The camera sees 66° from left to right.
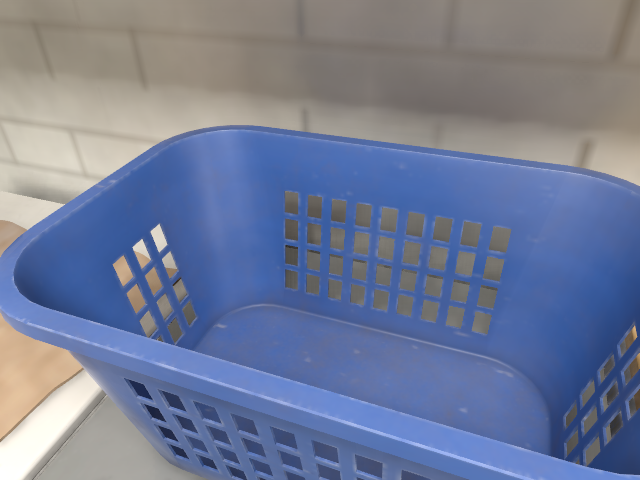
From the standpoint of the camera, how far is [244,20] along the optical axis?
2.353 ft

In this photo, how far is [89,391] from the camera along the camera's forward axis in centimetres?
64.2

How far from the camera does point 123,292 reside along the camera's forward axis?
0.56 m

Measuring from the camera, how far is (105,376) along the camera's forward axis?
43.0cm

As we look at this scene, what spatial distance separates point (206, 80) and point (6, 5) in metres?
0.40

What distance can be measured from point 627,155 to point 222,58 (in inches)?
23.14

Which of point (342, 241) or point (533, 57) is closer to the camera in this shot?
point (533, 57)

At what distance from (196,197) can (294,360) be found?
0.844 feet

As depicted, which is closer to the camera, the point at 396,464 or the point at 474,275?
the point at 396,464

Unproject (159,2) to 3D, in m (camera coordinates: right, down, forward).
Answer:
(-0.244, -0.361, 0.750)

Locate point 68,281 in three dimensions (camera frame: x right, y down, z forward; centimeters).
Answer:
(-25.0, 4.1, 49.1)

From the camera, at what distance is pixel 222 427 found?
41.3 cm

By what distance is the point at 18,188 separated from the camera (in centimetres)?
113.5

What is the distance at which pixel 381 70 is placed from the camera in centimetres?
68.7

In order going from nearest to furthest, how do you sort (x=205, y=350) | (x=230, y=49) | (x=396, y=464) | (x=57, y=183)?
(x=396, y=464), (x=205, y=350), (x=230, y=49), (x=57, y=183)

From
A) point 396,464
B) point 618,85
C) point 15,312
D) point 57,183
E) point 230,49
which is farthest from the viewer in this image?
point 57,183

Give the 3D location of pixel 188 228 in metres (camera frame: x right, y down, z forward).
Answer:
(-0.176, -0.015, 0.661)

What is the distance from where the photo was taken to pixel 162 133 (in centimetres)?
89.1

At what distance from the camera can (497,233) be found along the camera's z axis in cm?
76.2

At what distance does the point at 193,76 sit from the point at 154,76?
0.08 meters

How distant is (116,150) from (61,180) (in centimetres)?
20.2

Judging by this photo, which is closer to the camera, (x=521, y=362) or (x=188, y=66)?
(x=521, y=362)

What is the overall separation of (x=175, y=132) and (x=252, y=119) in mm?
164
